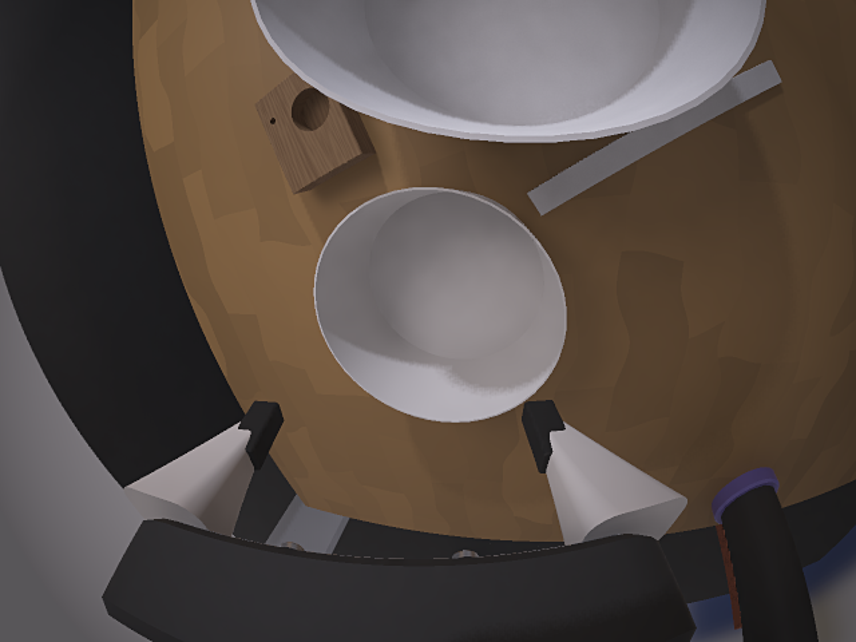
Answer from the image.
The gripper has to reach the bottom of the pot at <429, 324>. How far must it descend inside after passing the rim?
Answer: Approx. 5.7 centimeters
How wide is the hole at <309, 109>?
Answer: Approx. 2.9 centimeters
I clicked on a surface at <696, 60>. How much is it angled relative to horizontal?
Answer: Approx. 83°
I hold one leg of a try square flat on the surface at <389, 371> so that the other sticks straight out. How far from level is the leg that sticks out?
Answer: Approx. 7°
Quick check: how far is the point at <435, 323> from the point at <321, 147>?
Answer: Approx. 13.9 centimeters
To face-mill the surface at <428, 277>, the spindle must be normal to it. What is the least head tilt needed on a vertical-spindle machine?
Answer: Approx. 0°
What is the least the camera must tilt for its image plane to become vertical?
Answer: Approx. 58°
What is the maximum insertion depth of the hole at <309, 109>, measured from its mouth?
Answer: Approx. 1.4 centimeters
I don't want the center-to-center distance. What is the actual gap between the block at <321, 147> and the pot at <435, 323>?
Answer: Approx. 3.5 centimeters
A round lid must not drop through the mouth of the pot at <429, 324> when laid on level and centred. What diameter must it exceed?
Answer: Approx. 13.4 centimeters
